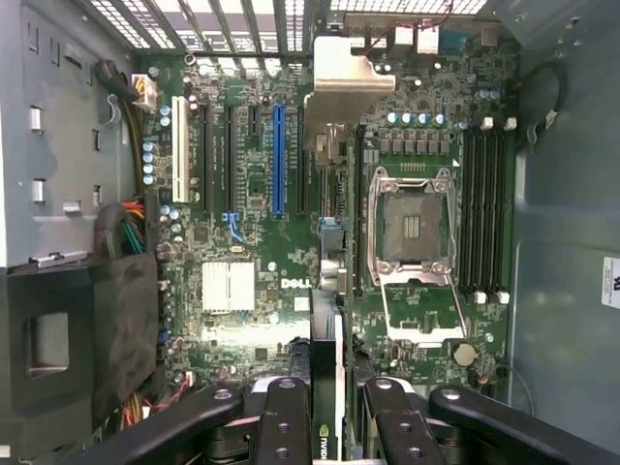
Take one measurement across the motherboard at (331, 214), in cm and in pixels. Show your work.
Physical span ≈ 30.3 cm
Edges: (159, 216), (510, 212)
Apparent span = √((510 − 159)² + (216 − 212)²) = 351 px
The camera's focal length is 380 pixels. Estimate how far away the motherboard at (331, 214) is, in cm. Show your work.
Distance from the camera = focal length × physical span / apparent span = 380 × 30.3 / 351 = 32.8 cm
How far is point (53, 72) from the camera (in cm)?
21.8
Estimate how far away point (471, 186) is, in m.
0.332
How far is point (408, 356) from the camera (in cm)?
34.1
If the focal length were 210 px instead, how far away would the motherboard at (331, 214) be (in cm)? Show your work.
Distance from the camera = focal length × physical span / apparent span = 210 × 30.3 / 351 = 18.1 cm
